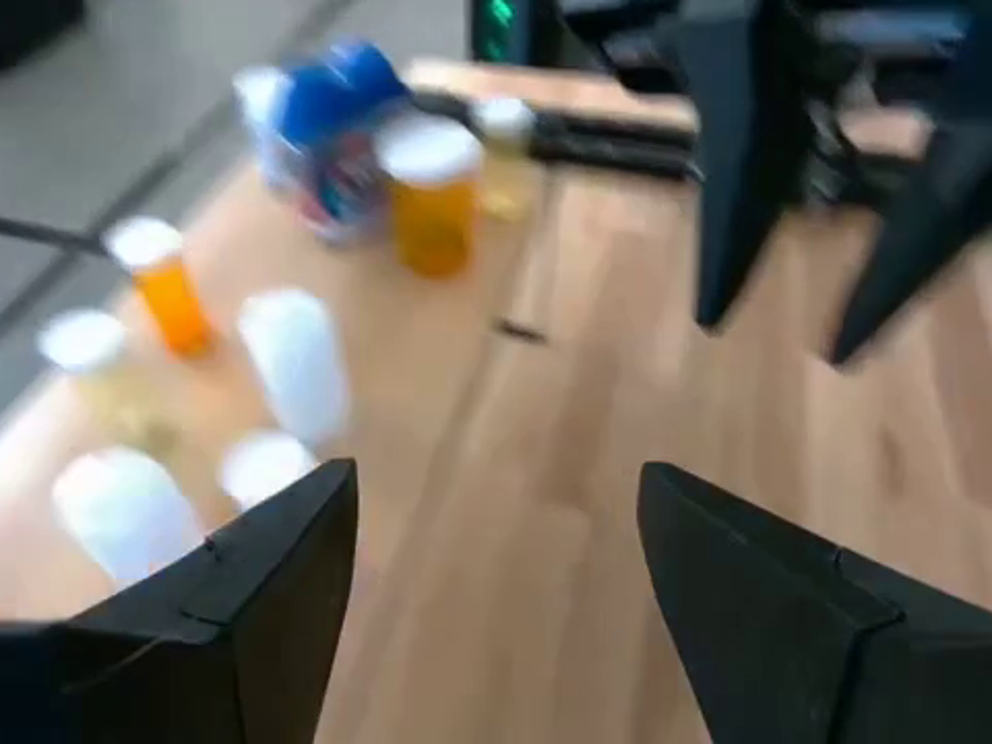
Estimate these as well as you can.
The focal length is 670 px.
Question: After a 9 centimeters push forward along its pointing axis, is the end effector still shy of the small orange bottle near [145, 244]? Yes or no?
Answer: yes

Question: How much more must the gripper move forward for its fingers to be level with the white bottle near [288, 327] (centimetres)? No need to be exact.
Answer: 14 centimeters

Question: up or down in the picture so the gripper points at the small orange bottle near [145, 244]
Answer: up

